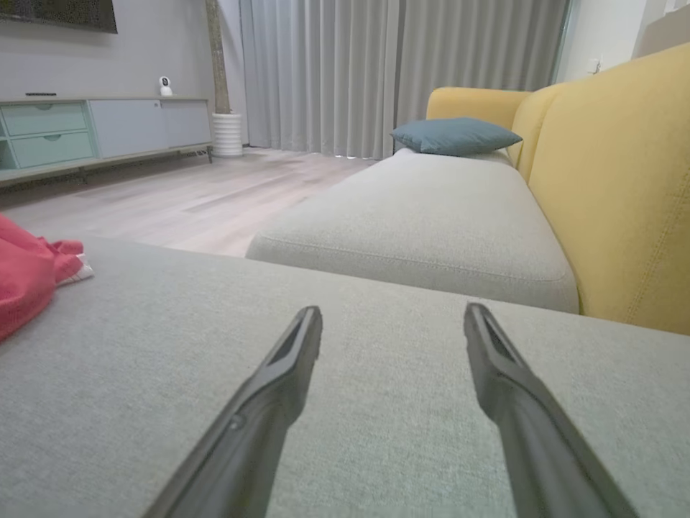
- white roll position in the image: not in frame
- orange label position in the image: can't see any orange label
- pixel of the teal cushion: [456, 134]
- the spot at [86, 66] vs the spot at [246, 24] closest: the spot at [86, 66]
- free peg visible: no
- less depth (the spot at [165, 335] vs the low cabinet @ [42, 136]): the spot at [165, 335]
